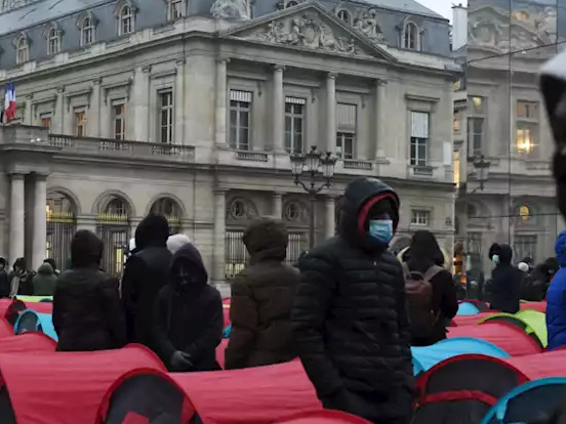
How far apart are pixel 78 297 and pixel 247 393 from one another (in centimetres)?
223

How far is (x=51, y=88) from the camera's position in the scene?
54.9 meters

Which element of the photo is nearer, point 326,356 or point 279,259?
point 326,356

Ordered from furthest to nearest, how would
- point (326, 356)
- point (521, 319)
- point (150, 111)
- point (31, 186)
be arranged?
point (150, 111)
point (31, 186)
point (521, 319)
point (326, 356)

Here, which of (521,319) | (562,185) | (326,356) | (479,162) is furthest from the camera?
(479,162)

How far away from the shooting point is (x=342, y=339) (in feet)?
20.5

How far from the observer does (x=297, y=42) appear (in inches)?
2001

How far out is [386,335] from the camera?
632cm

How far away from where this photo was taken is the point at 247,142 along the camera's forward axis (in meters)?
50.3

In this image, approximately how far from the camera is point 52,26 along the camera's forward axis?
5583 centimetres

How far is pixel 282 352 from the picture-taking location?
27.0 feet

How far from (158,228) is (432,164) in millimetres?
47647

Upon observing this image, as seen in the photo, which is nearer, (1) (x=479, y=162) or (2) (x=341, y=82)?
(1) (x=479, y=162)

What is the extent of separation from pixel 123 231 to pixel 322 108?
11939 mm

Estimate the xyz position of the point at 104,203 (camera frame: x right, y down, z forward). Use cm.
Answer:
(-636, -31, 4380)

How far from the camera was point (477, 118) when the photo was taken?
116 feet

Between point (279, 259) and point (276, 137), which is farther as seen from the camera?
point (276, 137)

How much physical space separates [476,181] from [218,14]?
17204 mm

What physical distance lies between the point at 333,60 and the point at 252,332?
4467 cm

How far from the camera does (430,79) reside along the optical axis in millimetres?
56335

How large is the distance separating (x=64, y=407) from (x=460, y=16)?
70.5m

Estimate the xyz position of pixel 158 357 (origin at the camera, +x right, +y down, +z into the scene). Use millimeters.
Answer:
(-928, 1088, 9175)

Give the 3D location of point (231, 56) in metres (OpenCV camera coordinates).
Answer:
(-2.04, -6.10, 48.72)
